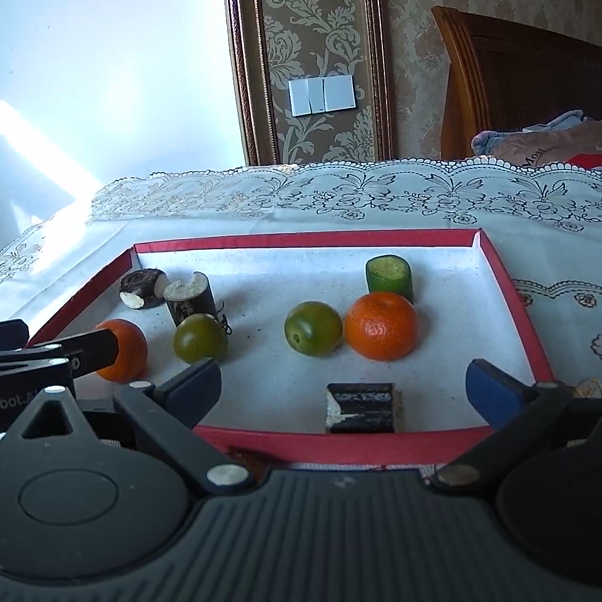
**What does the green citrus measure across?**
around 3.4 cm

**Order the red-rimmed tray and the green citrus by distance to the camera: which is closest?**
the green citrus

